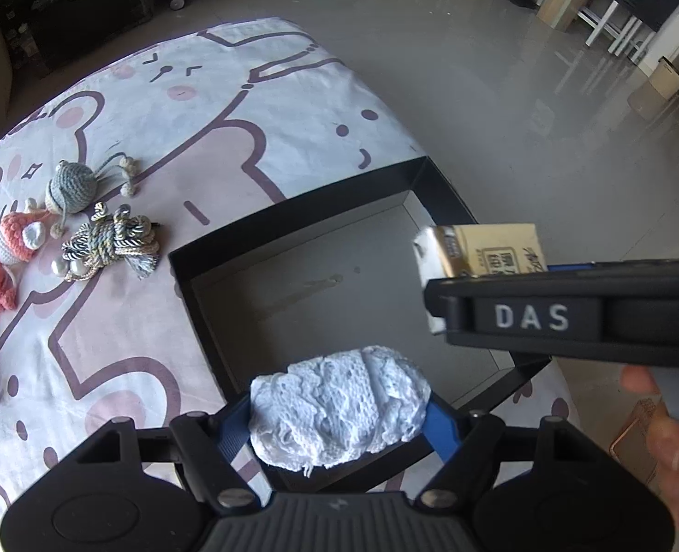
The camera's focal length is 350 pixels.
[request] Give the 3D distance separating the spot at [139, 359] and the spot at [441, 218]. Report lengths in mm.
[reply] Approximately 255mm
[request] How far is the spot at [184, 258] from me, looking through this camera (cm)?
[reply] Approximately 19.7cm
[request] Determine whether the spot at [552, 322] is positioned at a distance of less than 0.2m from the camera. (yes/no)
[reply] Yes
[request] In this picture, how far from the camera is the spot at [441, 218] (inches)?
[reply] Approximately 10.0in
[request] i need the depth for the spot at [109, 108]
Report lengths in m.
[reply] Approximately 0.327m
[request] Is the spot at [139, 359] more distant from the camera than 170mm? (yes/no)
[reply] Yes
